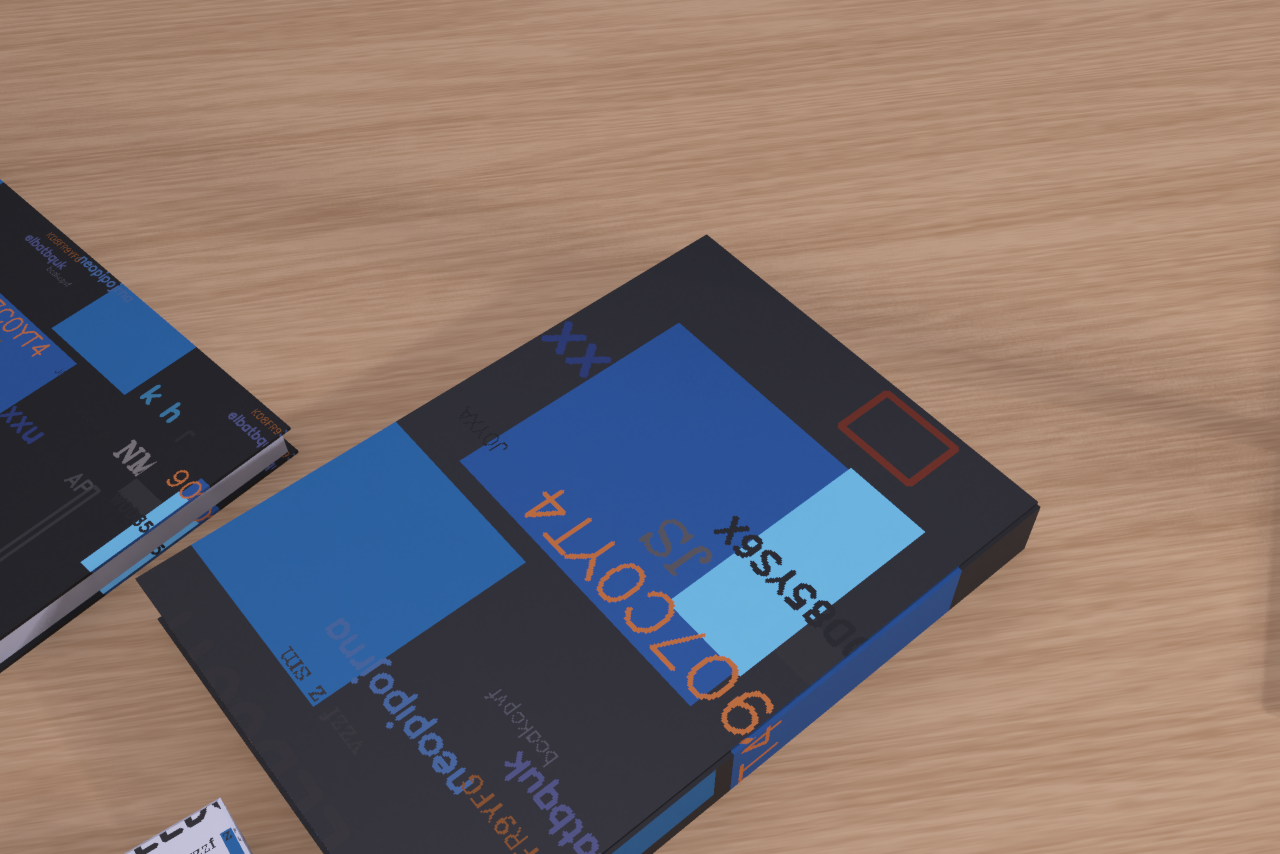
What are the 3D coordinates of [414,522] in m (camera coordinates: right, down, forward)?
(-0.052, 0.022, 0.319)

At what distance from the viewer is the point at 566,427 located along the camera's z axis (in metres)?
0.336

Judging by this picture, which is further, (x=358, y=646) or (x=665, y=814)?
(x=358, y=646)

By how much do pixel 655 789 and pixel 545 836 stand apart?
24 millimetres

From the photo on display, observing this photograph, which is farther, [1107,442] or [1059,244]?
[1059,244]

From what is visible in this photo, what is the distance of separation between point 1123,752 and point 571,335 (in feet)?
0.539

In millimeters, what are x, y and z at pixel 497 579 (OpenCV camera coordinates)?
(-32, 34, 309)

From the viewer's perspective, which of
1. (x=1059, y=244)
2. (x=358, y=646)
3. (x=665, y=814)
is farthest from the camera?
(x=1059, y=244)

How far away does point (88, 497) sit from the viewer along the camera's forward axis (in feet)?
1.095

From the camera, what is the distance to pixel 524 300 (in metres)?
0.388

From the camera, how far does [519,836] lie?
10.73 inches

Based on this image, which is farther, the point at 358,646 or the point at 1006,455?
the point at 1006,455

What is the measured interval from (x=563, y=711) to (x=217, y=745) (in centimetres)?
8.0

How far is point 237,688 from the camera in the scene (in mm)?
293

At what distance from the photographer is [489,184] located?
0.418 metres

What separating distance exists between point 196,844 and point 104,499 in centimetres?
10.0

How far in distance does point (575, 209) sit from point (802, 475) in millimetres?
127

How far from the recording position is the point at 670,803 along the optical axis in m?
0.278

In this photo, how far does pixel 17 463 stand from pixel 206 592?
0.071 metres

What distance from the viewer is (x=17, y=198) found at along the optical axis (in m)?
0.399

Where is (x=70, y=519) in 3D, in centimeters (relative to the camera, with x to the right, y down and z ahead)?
(-13.6, 2.2, 33.0)

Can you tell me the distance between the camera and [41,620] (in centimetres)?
31.9

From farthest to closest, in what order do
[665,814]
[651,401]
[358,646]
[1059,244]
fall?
1. [1059,244]
2. [651,401]
3. [358,646]
4. [665,814]
